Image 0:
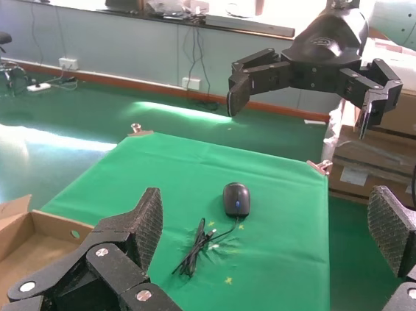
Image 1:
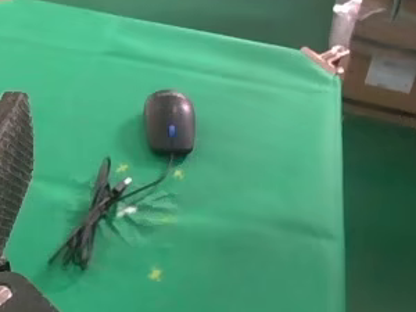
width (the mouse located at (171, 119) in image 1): 0.046 m
